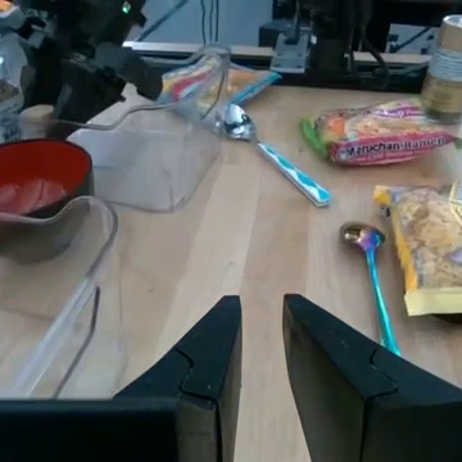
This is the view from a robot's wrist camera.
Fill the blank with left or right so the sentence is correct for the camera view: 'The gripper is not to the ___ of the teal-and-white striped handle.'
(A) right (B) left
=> A
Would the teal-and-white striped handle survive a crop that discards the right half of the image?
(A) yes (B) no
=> B
